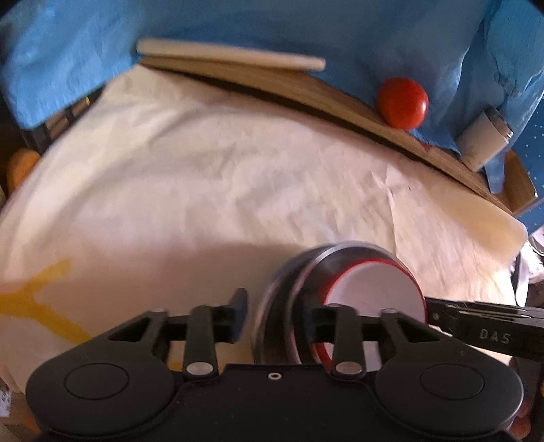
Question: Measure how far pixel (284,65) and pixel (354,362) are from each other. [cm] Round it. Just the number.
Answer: 31

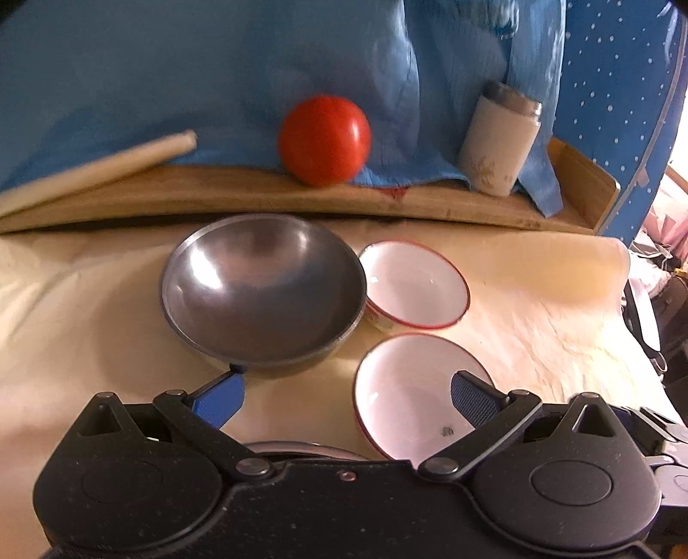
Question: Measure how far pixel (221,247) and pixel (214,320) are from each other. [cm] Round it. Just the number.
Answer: 5

